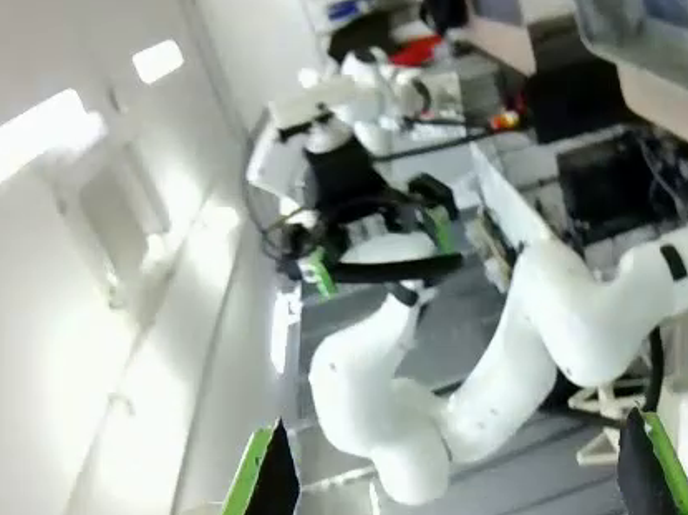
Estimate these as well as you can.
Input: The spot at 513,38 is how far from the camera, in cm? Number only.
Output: 177.6
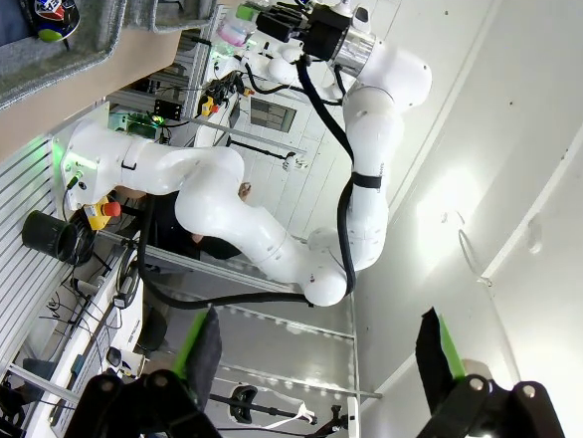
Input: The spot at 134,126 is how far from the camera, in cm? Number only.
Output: 237.4
